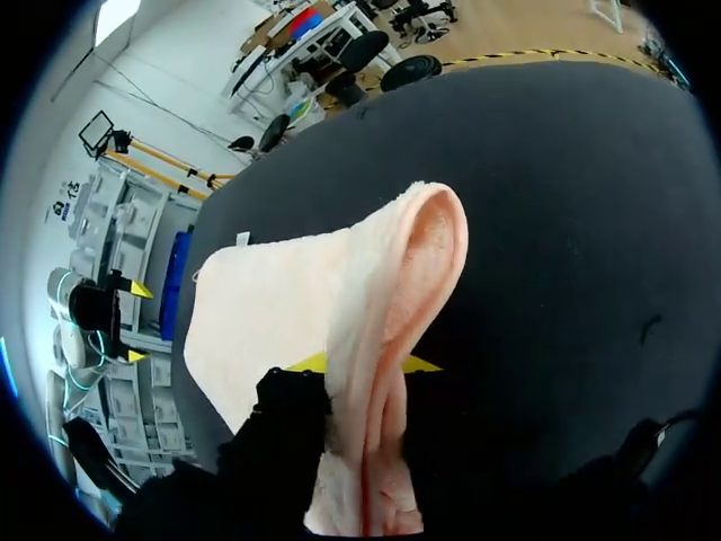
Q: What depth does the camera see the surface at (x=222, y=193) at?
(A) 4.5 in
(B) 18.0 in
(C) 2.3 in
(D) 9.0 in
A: B
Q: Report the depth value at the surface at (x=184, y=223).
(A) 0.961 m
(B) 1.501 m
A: B
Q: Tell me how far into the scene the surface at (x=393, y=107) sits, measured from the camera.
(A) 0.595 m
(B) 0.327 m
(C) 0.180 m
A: C
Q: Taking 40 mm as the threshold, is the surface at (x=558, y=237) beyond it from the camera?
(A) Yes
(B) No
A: A
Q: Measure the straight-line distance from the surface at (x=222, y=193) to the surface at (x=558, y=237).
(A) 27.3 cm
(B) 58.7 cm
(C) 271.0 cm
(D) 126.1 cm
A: B
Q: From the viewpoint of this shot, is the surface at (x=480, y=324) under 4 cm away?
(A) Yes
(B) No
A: B
